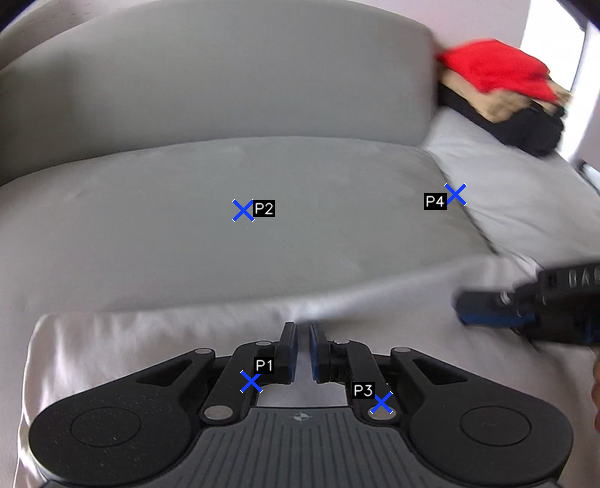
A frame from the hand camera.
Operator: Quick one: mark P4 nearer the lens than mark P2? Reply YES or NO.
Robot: NO.
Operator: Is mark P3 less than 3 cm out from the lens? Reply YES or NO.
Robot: NO.
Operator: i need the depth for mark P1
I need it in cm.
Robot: Approximately 7.5 cm.
